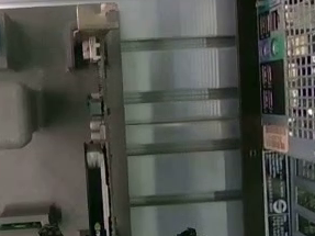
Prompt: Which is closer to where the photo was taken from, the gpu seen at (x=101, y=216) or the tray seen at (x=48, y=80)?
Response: gpu

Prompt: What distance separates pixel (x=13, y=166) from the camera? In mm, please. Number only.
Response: 313

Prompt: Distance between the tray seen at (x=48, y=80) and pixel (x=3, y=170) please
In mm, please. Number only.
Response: 75

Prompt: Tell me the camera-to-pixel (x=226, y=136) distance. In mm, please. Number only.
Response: 344

